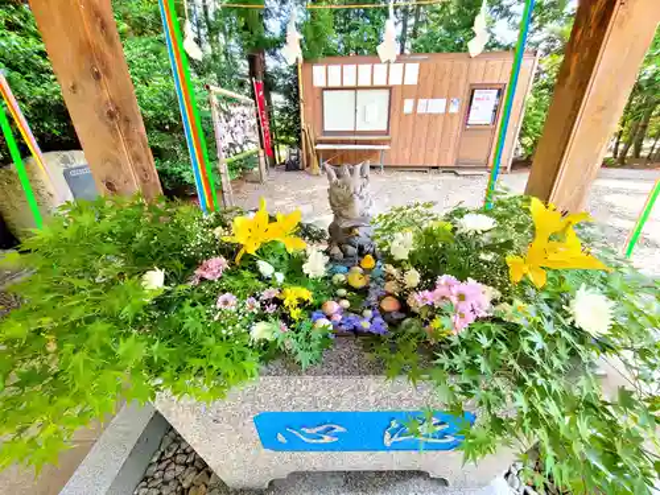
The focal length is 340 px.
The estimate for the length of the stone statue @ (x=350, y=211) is 1.5 ft.
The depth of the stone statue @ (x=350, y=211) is 5.2 ft.
